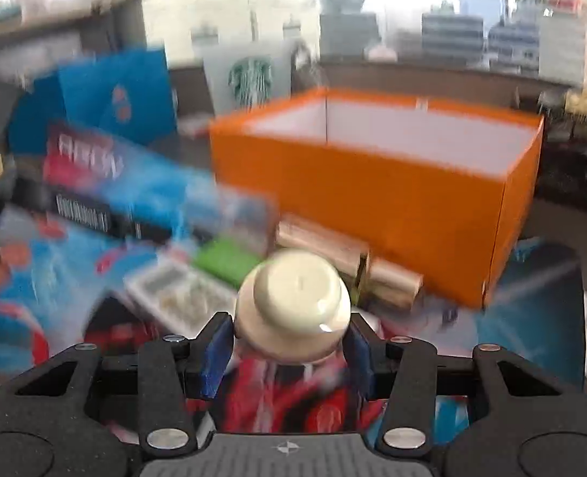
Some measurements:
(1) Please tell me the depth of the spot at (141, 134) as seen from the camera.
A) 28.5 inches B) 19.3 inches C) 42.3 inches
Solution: A)
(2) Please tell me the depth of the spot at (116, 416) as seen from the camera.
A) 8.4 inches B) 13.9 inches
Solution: A)
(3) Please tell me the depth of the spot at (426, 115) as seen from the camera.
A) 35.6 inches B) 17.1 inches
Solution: B)
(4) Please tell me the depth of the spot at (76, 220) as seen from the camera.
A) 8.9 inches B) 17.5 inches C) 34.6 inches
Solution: A)
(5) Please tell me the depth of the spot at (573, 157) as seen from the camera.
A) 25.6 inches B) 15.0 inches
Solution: B)
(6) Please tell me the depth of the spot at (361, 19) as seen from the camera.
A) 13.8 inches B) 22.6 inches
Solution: B)
